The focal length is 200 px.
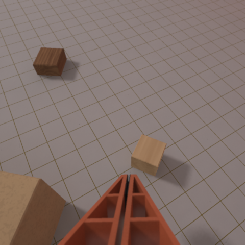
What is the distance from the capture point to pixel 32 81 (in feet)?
0.896

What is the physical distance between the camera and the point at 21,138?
22.6 centimetres

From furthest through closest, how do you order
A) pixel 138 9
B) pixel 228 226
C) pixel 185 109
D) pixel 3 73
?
pixel 138 9 → pixel 3 73 → pixel 185 109 → pixel 228 226

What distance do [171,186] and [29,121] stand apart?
0.171m

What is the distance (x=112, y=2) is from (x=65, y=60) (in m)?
0.179

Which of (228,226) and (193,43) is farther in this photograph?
(193,43)

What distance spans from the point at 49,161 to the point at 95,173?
4.9 centimetres

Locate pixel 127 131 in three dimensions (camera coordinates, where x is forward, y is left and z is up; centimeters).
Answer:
(22.7, -0.6, -1.0)

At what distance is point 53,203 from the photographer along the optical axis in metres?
0.161

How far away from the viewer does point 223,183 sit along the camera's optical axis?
0.192 meters

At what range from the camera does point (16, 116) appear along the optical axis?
0.794 feet

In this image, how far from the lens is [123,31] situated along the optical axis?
33.3 centimetres

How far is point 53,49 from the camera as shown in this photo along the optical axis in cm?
27.9

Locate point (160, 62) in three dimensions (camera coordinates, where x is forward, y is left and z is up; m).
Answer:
(0.290, -0.055, 0.087)

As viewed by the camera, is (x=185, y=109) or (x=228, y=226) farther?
(x=185, y=109)

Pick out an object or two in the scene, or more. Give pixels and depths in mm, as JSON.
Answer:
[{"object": "block", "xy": [148, 155], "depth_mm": 183}]

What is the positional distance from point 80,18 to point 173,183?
0.311 metres

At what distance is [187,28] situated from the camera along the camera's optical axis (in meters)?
0.337
